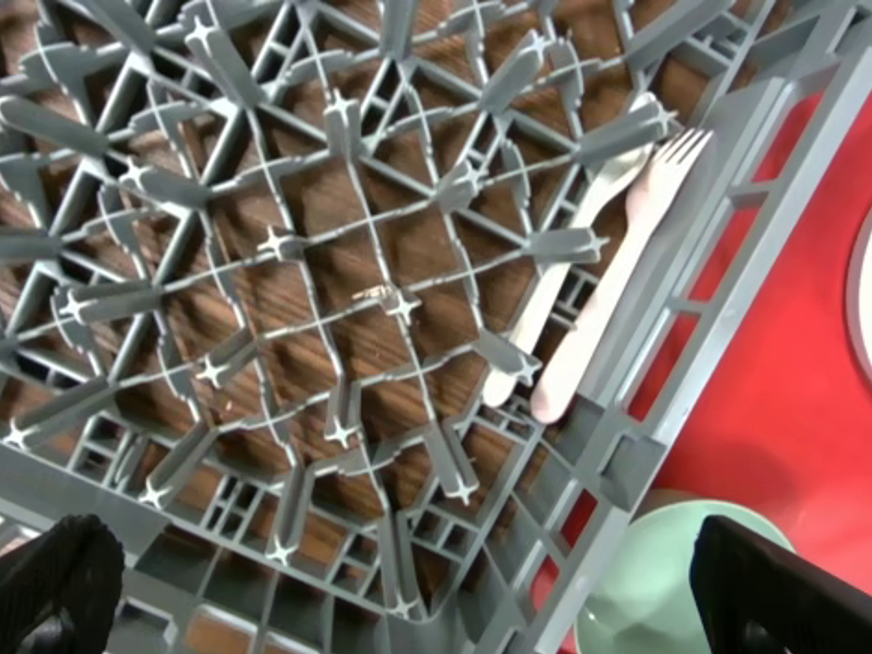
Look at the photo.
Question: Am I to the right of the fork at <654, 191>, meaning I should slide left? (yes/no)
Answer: No

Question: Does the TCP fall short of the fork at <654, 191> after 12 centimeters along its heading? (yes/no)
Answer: Yes

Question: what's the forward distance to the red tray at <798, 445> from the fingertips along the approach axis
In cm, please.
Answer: Approx. 20.4 centimeters.

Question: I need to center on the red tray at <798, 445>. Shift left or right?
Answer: Going by the photo, right.

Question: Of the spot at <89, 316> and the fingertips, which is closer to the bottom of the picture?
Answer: The fingertips are closer to the bottom edge than the spot at <89, 316>.

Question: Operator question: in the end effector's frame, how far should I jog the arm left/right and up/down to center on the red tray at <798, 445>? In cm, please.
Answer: Move the gripper 22.1 centimeters right and 13.1 centimeters down.

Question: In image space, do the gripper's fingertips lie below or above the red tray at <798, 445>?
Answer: The gripper's fingertips appear below the red tray at <798, 445> in the picture.

